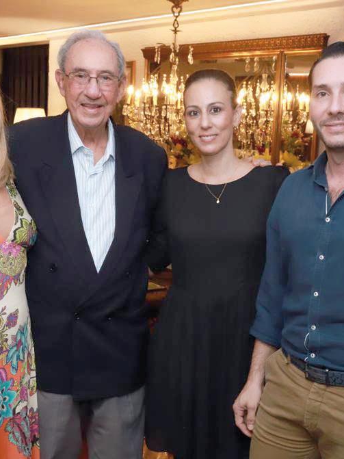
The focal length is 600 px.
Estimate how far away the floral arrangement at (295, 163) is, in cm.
356.8
